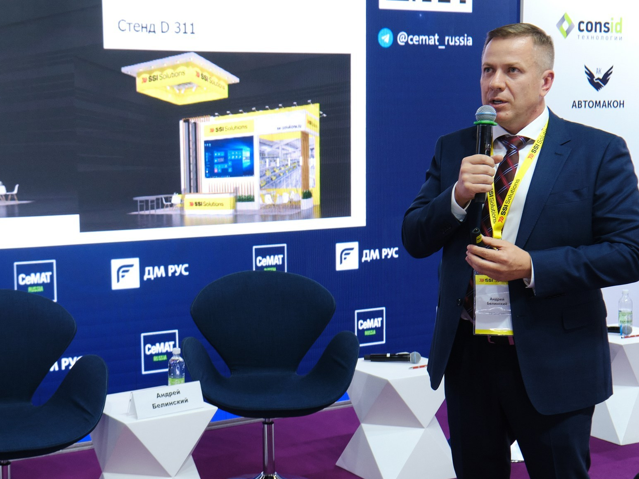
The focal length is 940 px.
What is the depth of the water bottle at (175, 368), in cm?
370.4
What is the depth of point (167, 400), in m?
3.532
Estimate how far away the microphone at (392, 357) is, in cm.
428.1
